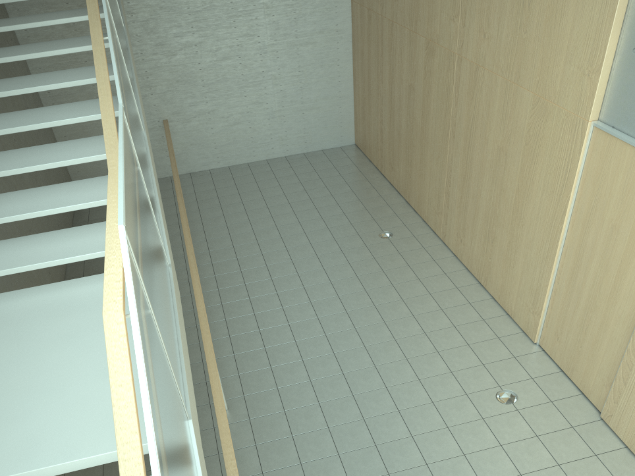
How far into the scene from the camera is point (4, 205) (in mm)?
4432

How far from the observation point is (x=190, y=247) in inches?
230

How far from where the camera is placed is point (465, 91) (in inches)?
248

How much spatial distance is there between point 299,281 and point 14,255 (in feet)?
10.9

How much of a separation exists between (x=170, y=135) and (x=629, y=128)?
7093 millimetres

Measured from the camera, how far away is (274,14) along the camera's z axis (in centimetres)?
938

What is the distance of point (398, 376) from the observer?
513cm

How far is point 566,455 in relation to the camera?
4.15 m

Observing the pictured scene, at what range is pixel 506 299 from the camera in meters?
5.87

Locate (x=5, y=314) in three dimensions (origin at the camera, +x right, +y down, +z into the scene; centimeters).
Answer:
(-204, 48, 367)

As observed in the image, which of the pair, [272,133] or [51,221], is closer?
[51,221]

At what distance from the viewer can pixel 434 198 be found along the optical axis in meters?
7.40

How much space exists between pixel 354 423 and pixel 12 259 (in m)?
2.89

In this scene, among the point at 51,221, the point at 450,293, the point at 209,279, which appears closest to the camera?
the point at 450,293

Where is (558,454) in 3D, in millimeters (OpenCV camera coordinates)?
(1924, 1666, 4172)

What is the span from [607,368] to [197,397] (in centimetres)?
356

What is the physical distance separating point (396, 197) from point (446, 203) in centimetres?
152

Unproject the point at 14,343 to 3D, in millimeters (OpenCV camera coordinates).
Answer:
(-1850, 620, 3372)

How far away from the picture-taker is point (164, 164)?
9.82 m

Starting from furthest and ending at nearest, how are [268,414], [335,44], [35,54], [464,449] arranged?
[335,44] → [35,54] → [268,414] → [464,449]

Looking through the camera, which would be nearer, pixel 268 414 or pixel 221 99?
pixel 268 414

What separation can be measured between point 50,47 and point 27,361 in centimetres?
364

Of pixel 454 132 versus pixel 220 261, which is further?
pixel 220 261
